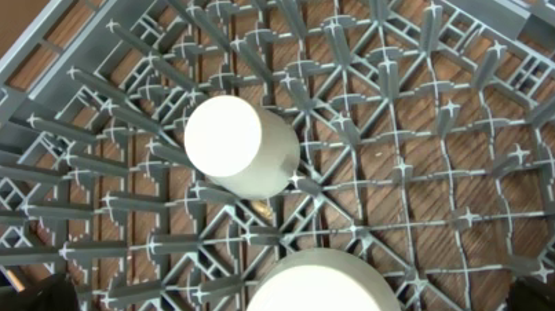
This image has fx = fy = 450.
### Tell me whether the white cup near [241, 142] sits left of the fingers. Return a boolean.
true

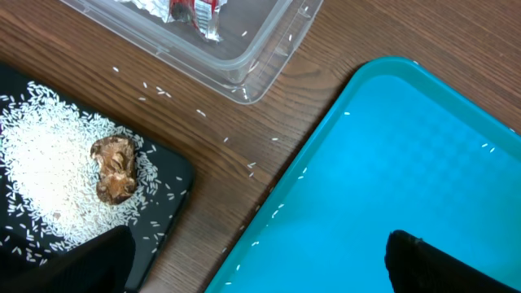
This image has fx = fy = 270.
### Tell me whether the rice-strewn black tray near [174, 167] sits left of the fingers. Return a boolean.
true

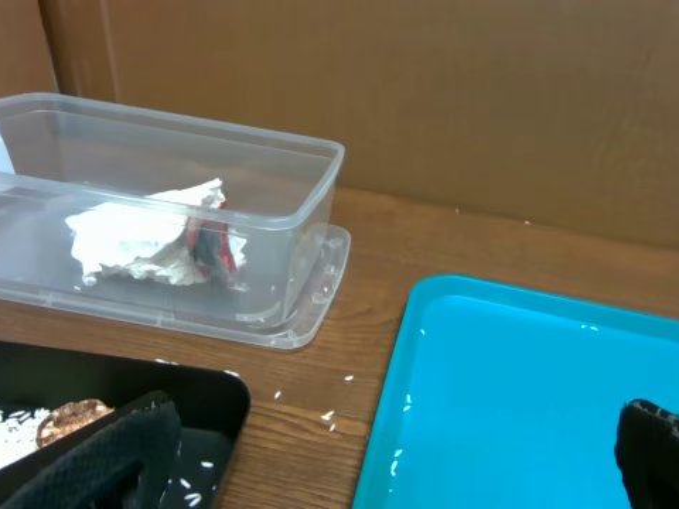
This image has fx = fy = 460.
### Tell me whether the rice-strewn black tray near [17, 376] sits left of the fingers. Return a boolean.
true

